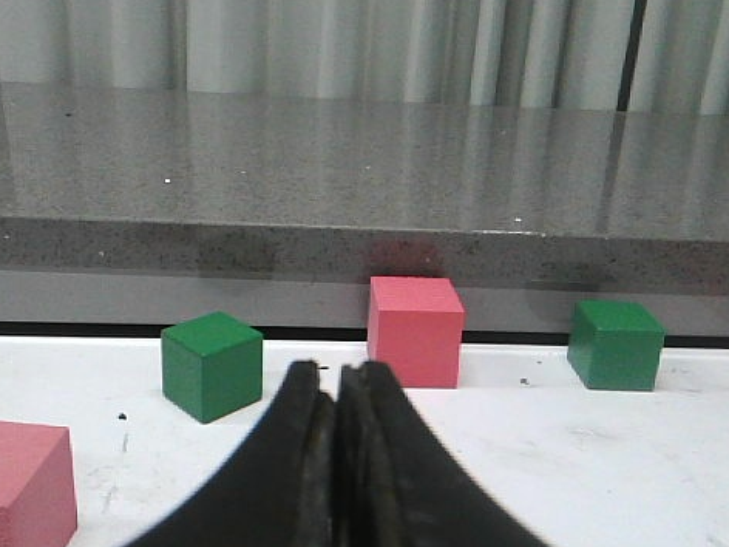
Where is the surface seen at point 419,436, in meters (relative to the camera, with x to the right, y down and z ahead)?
(0.007, 0.019, 0.092)

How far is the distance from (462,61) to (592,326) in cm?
72.7

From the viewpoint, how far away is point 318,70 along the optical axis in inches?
44.88

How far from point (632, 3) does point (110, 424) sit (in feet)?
3.308

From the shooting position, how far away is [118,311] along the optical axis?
58.0 cm

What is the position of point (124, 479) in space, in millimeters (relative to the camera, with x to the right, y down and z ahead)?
(-133, 114, 423)

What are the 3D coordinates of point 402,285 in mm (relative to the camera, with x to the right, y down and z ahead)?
(28, 8, 552)

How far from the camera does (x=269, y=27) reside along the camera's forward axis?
113.8 centimetres

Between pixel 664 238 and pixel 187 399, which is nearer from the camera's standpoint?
pixel 187 399

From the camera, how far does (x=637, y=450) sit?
0.483 meters

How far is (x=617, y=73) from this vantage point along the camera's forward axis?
3.867 feet

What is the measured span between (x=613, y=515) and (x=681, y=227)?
280 millimetres

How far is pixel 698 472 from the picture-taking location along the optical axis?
1.531ft

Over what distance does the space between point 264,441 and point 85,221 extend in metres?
0.497

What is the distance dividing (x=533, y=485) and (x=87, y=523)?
0.243m

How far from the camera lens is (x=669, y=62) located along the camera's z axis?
3.912ft

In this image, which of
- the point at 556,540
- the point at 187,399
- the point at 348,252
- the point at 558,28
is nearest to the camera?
the point at 556,540

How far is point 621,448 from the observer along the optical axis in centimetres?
48.4

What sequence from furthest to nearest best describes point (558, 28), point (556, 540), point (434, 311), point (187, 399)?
point (558, 28) > point (434, 311) > point (187, 399) > point (556, 540)

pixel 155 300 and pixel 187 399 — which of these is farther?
pixel 155 300

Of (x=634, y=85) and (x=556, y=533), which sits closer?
(x=556, y=533)

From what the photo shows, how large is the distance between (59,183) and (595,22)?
85.8cm

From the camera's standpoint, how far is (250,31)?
3.687 ft
